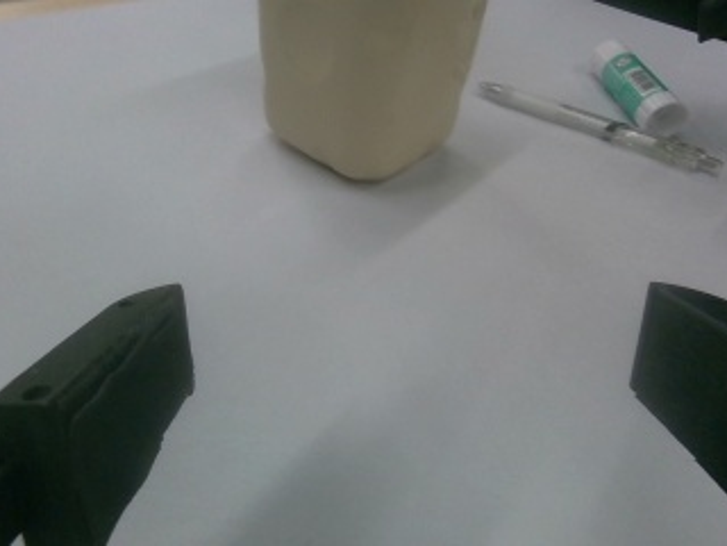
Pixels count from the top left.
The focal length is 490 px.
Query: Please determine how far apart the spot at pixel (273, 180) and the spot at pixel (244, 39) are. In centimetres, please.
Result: Just about 16.7 cm.
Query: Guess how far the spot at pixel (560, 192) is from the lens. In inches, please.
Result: Looks like 10.0 in.
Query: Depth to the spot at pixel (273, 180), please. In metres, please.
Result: 0.235 m or so.
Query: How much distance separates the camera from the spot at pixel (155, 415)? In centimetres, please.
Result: I'd estimate 7.7 cm.
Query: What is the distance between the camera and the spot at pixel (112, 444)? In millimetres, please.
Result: About 66 mm from the camera.
